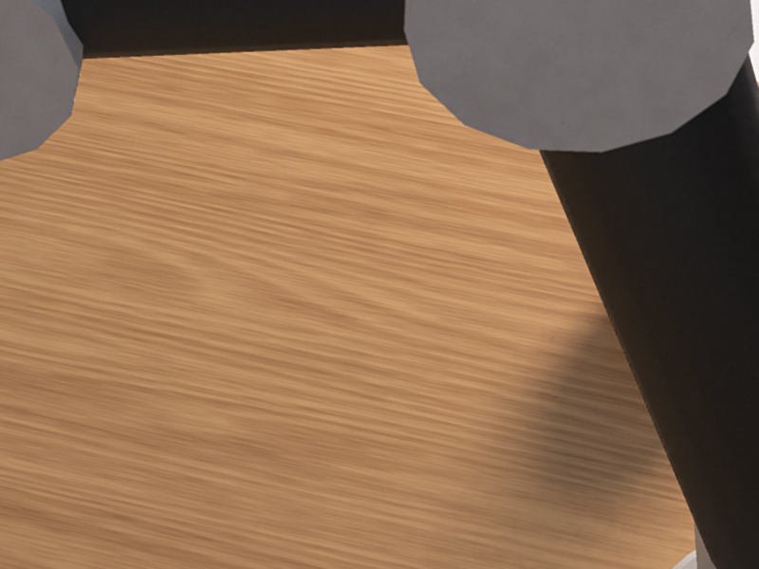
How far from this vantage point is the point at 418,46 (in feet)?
1.491

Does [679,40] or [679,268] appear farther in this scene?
[679,268]

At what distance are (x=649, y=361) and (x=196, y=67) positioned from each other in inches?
20.02

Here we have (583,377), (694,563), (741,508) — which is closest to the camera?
(741,508)

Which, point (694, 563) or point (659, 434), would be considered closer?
point (659, 434)

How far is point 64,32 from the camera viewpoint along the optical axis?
19.53 inches

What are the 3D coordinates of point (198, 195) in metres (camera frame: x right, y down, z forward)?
(-0.095, -0.046, 0.979)

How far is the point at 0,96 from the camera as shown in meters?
0.513

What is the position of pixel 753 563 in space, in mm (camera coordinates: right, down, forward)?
(134, 100, 671)

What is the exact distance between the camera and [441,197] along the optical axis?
3.206ft

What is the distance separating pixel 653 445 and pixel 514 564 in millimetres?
93

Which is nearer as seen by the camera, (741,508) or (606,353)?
(741,508)

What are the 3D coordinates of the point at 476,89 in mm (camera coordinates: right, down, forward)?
(24, -49, 465)

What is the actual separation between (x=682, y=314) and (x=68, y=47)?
7.70 inches

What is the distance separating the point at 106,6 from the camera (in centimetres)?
49.2

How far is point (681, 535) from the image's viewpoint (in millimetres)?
851

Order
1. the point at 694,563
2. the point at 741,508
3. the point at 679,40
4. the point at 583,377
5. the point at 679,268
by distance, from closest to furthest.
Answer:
1. the point at 679,40
2. the point at 679,268
3. the point at 741,508
4. the point at 694,563
5. the point at 583,377

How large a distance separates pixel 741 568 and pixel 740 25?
0.290m

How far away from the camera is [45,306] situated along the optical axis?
0.934 meters

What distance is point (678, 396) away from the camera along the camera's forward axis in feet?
1.948

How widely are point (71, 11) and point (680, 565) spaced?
1.377 feet

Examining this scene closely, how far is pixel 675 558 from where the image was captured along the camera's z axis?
843 mm

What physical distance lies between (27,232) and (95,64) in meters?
0.124
